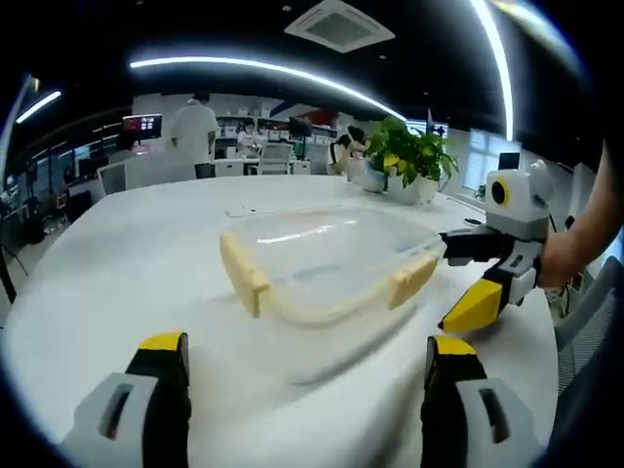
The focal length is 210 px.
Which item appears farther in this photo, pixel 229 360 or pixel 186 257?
pixel 186 257

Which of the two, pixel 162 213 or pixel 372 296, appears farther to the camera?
pixel 162 213

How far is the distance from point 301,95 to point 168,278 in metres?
6.15

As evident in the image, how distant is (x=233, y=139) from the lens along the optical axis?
455.3 cm

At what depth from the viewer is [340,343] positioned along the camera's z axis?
142mm

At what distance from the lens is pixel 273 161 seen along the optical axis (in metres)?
2.80

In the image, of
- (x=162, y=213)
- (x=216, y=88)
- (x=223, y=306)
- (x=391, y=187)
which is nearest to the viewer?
(x=223, y=306)

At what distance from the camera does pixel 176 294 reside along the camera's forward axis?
16.5 cm

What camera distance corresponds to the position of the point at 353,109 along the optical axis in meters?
5.43

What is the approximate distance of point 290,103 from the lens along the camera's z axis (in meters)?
5.08

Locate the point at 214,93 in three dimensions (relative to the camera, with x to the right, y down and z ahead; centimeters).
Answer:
(-243.5, -382.5, 383.5)

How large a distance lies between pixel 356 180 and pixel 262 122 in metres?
5.11

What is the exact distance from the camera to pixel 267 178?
88.6 centimetres

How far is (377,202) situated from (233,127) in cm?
518.7

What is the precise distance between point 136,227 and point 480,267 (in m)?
0.65

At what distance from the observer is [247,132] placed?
394.3 cm

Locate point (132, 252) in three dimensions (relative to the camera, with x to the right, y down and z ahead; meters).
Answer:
(-0.256, 0.014, 0.216)
